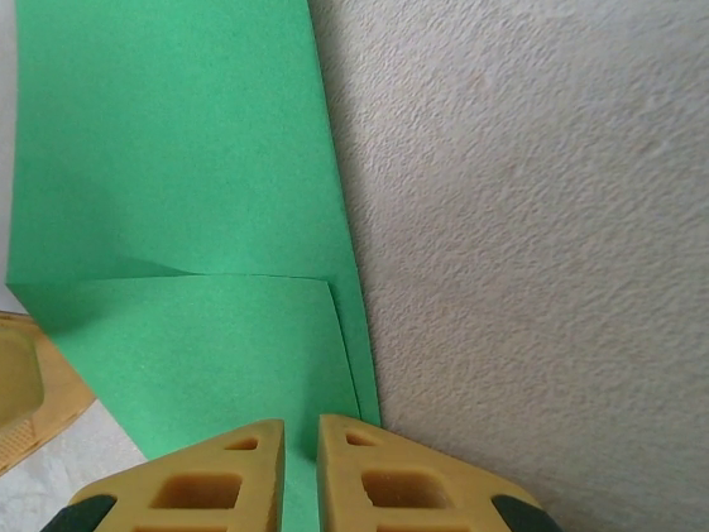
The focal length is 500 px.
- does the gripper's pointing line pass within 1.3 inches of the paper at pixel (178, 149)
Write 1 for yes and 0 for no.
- 0
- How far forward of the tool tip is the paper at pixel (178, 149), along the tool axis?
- Around 1.1 inches
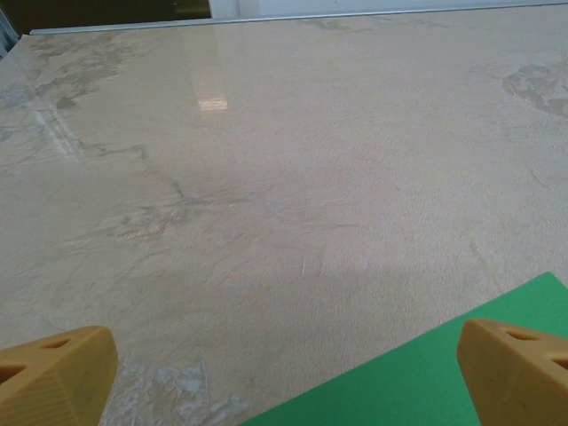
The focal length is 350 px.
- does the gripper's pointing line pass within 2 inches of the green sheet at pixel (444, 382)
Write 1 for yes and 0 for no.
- 0
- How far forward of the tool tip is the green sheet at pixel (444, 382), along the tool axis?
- Around 1.1 inches
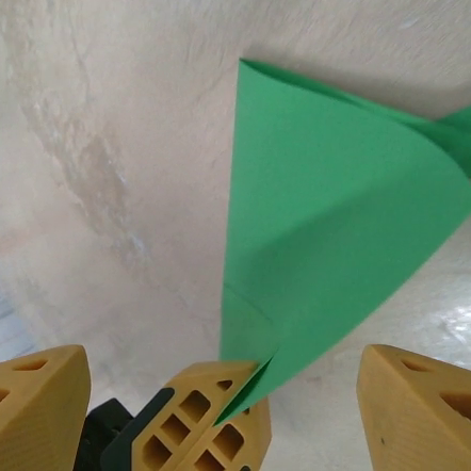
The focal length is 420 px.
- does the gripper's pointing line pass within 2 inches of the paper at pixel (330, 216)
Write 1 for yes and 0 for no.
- 1
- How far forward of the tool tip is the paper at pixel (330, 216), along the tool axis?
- Around 2.2 inches
